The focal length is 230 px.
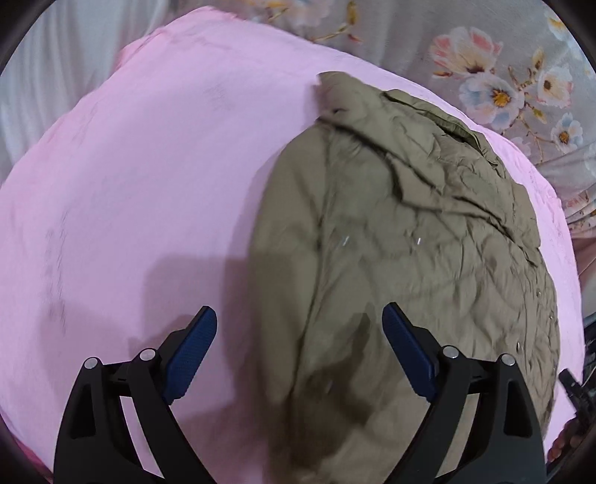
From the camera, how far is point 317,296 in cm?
13.2

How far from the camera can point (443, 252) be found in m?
0.17

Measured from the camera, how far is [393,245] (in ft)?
0.55

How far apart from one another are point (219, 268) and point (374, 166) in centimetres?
16.4

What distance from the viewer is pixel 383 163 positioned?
8.12 inches

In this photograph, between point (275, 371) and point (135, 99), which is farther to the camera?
point (135, 99)

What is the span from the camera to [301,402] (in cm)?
9.9

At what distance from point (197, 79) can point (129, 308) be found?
0.34 meters

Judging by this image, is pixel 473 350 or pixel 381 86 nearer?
pixel 473 350

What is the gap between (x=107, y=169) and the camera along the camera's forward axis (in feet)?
0.58

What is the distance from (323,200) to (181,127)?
0.20 m

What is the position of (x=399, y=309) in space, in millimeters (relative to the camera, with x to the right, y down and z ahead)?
(49, 33, 100)

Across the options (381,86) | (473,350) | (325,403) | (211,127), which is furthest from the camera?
(381,86)

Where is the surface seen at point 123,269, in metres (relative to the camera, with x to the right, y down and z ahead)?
(-0.137, 0.023, 0.142)

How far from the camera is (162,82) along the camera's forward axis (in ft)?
0.85

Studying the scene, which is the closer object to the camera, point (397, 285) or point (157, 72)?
point (397, 285)

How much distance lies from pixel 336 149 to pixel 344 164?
0.02m

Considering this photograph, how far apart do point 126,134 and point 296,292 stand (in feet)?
0.92

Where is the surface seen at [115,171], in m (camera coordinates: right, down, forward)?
(-0.194, -0.074, 0.179)

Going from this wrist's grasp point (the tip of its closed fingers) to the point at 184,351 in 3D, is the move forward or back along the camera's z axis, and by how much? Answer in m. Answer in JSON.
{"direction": "back", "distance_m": 0.056}

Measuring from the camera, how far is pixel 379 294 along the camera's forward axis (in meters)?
0.14

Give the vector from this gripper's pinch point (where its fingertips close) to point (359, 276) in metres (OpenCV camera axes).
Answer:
(0.041, -0.011, 0.016)

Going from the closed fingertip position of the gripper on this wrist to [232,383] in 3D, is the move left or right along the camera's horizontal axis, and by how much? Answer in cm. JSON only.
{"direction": "left", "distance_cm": 4.3}

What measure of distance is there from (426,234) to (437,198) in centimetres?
4.7

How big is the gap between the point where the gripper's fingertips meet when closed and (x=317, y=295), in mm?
13

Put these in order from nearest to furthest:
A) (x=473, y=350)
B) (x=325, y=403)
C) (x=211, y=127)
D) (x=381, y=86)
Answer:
(x=325, y=403) < (x=473, y=350) < (x=211, y=127) < (x=381, y=86)

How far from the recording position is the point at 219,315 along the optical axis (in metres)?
0.15
